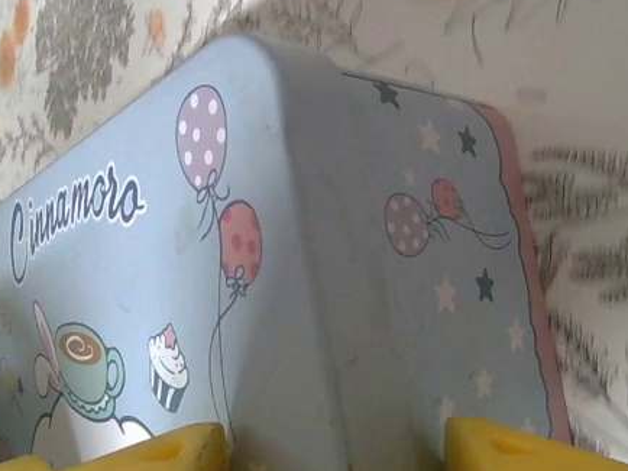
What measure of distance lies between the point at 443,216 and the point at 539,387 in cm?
4.3

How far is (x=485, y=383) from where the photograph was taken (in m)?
0.110

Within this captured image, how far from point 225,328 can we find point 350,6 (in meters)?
0.111

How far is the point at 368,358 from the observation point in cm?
8.7

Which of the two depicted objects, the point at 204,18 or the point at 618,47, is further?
the point at 204,18

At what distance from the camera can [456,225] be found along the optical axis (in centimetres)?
11.6

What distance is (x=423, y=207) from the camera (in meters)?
0.112

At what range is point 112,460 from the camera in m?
0.078

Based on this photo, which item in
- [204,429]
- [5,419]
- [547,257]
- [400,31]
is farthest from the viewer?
[5,419]

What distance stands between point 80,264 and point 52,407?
4.6 cm

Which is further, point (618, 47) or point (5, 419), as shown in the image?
point (5, 419)

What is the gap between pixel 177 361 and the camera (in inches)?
4.50

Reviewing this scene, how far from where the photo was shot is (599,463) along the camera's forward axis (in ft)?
0.237

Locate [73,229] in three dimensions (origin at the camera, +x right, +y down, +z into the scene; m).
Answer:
(-0.057, -0.001, 0.135)

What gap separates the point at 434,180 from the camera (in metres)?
0.115

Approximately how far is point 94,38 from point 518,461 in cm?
29.4

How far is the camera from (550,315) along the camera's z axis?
12.9 centimetres

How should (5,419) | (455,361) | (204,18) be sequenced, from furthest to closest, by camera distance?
1. (204,18)
2. (5,419)
3. (455,361)

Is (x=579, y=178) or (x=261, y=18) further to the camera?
(x=261, y=18)

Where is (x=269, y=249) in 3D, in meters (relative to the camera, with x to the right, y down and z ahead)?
(-0.007, 0.002, 0.091)

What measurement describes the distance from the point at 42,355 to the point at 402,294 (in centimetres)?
10.5

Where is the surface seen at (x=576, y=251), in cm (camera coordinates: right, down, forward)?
(5.8, 0.4, 12.4)

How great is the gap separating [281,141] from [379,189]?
0.082ft
